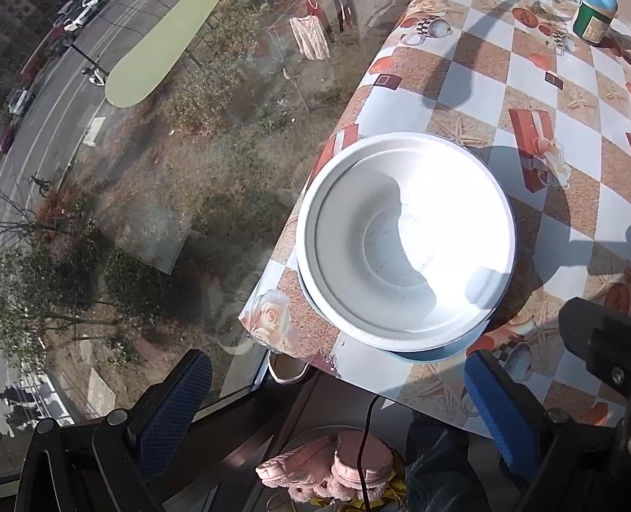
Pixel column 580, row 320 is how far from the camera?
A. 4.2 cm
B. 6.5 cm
B
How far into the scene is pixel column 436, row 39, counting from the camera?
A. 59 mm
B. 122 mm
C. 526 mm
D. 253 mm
D
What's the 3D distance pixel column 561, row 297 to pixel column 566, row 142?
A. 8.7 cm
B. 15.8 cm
B
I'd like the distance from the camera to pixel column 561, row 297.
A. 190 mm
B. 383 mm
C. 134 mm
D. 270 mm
A
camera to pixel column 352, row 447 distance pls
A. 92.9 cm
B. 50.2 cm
B
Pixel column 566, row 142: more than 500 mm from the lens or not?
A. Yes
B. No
B
